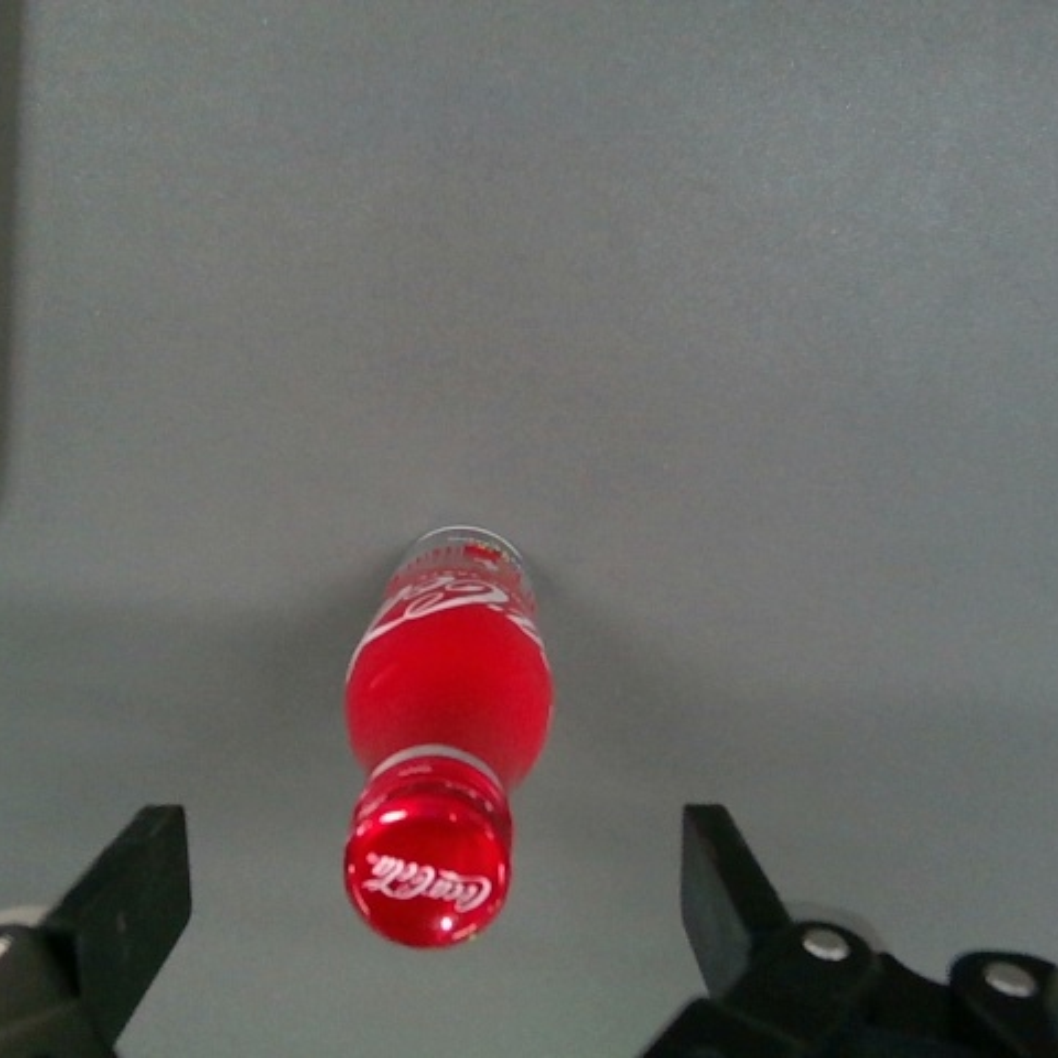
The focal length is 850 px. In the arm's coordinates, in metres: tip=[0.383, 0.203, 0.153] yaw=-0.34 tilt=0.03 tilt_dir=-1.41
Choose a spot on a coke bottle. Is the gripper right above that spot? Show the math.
Coke bottle: pixel (448, 673)
Going straight down, the gripper lands at: (426, 821)
Gap right in the picture ≈ 0.003 m
Gap up in the picture ≈ 0.016 m
Picture right, in the arm's axes = (cos(yaw), sin(yaw)) = (cos(-0.34), sin(-0.34)) = (0.943, -0.333)
Picture up, in the arm's axes = (-sin(yaw), cos(yaw)) = (0.333, 0.943)
Move = gap right × picture right + gap up × picture up = 0.003 × (0.943, -0.333) + 0.016 × (0.333, 0.943) = (0.008, 0.014) m
Target = tip + move = (0.383, 0.203) + (0.008, 0.014) = (0.391, 0.217) m
Distance to move = √(0.008² + 0.014²) = 0.016 m
Lined up (within 0.02 m)? 0.016 < 0.02, so yes
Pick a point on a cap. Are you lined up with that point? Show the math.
Cap: pixel (433, 827)
Going straight down, the gripper lands at: (426, 821)
Gap right in the picture ≈ 0.002 m
Gap up in the picture ≈ 0.006 m
Picture right, in the arm's axes = (cos(yaw), sin(yaw)) = (cos(-0.34), sin(-0.34)) = (0.943, -0.333)
Picture up, in the arm's axes = (-sin(yaw), cos(yaw)) = (0.333, 0.943)
Move = gap right × picture right + gap up × picture up = 0.002 × (0.943, -0.333) + 0.006 × (0.333, 0.943) = (0.004, 0.005) m
Target = tip + move = (0.383, 0.203) + (0.004, 0.005) = (0.387, 0.208) m
Distance to move = √(0.004² + 0.005²) = 0.006 m
Lined up (within 0.02 m)? 0.006 < 0.02, so yes
